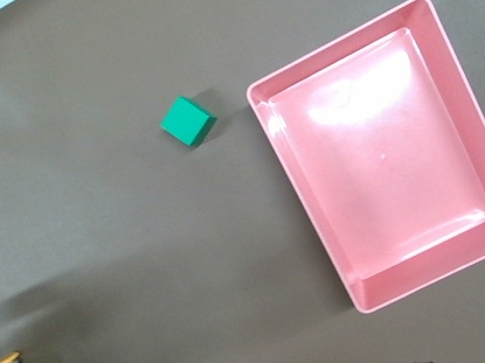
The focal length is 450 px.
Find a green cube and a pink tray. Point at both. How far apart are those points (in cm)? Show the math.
Green cube: at (188, 121), depth ≈ 60.1 cm
Pink tray: at (373, 123), depth ≈ 63.5 cm
Gap across the image ≈ 25.0 cm
Depth gap = 63.5 − 60.1 = 3.4 cm
Total distance = √(gap across the image² + depth gap²) = √(25.0² + 3.4²) = 25.2 cm
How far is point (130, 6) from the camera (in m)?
0.62
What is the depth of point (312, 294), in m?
0.68
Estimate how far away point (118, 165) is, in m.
0.66
